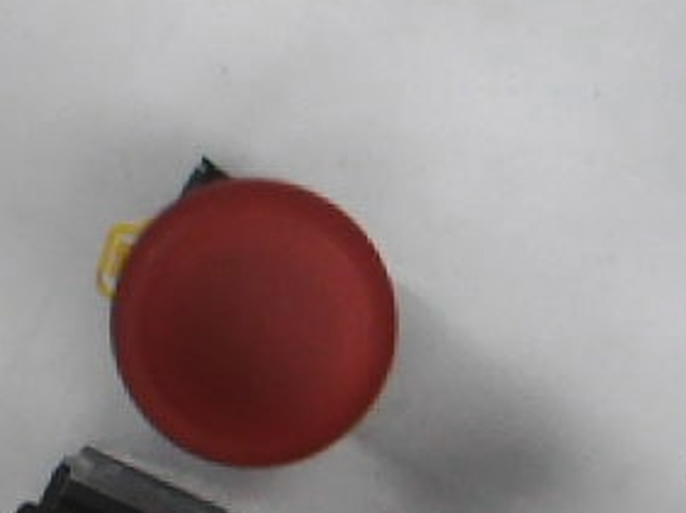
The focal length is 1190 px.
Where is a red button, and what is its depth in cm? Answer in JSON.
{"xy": [256, 319], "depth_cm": 16.0}
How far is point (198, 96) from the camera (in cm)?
22.7
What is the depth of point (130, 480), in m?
0.230
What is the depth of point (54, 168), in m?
0.227
